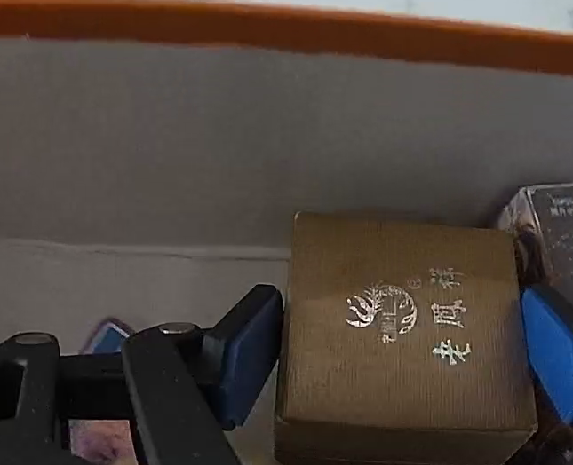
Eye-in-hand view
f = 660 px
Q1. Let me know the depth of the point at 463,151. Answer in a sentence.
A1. Seen from the camera, the point at 463,151 lies at a depth of 17.7 cm.

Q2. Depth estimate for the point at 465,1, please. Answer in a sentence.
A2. The point at 465,1 has a depth from the camera of 30.9 cm.

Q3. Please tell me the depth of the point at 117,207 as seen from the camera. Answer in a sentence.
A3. The range from the camera to the point at 117,207 is 20.1 cm.

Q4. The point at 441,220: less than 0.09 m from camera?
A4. no

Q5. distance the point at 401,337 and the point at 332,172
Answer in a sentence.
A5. The distance from the point at 401,337 to the point at 332,172 is 6.2 cm.

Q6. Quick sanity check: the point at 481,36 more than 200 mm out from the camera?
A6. no

